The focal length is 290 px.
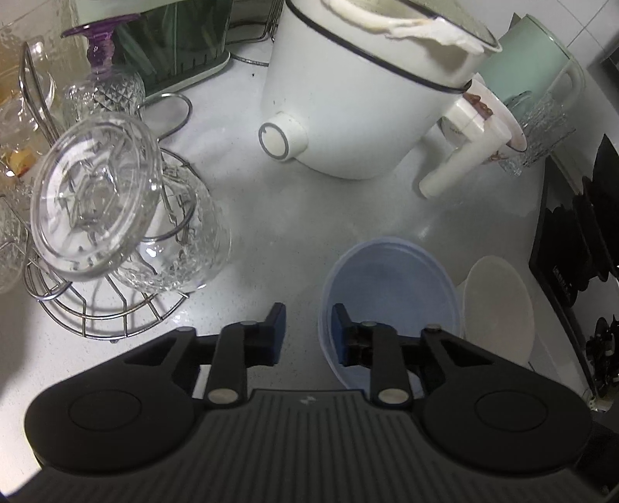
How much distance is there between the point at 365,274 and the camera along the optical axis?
0.22m

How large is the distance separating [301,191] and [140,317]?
169 mm

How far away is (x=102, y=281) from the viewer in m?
0.17

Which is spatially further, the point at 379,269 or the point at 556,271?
the point at 556,271

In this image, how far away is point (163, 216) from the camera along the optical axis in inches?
4.61

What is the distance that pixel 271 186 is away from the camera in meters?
0.25

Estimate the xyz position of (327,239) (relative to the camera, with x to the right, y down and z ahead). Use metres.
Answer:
(0.015, -0.003, 0.244)

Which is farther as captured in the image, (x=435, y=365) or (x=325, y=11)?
(x=325, y=11)

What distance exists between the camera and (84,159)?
0.252 ft

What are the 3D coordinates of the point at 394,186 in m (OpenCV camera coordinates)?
(0.089, -0.060, 0.292)

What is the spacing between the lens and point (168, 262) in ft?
0.42

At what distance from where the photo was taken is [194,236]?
0.432ft

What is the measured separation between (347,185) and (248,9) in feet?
1.06

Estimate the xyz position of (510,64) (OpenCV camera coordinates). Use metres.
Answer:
(0.366, -0.326, 0.355)

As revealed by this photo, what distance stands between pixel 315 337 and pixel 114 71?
0.25 m

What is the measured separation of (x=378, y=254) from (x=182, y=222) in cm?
14.4

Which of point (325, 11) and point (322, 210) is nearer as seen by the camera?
point (325, 11)

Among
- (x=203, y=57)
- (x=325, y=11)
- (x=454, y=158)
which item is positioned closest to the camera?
(x=325, y=11)

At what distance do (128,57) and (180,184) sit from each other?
0.18 m

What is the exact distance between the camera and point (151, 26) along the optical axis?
6.70 inches

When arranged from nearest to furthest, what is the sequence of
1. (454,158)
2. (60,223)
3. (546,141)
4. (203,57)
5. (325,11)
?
(60,223), (325,11), (454,158), (203,57), (546,141)

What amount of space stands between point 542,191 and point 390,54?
0.51 metres

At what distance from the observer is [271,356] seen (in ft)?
0.33
